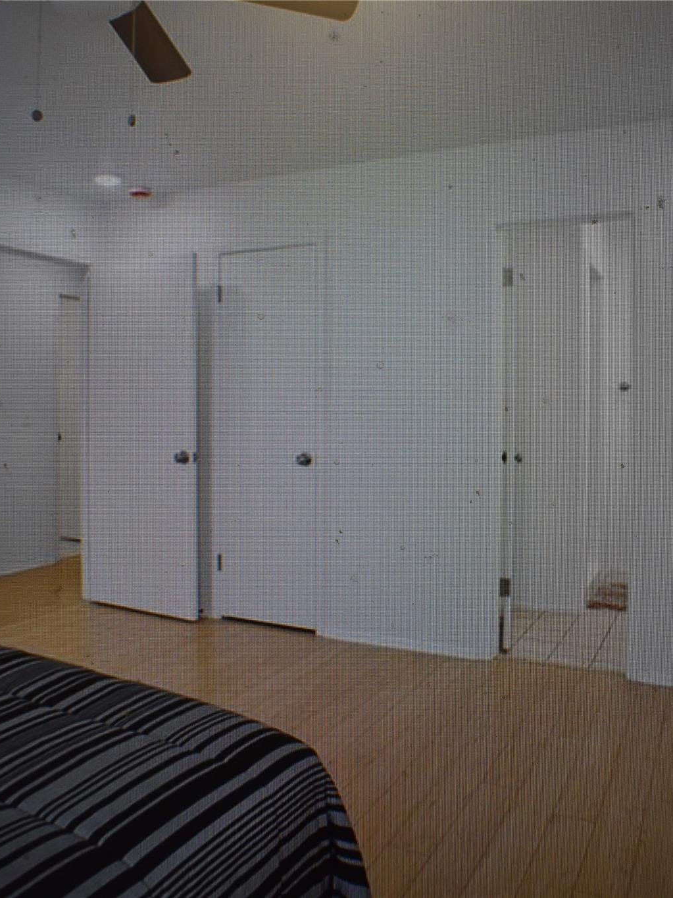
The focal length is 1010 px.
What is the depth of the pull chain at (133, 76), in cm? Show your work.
Opposite edges: (133, 12), (132, 128)
Real size ~ 25.8 cm
Apparent size = sqrt((133 - 132)**2 + (128 - 12)**2) = 116 px
Distance = focal length * real size / apparent size = 1010 * 25.8 / 116 = 224.6 cm
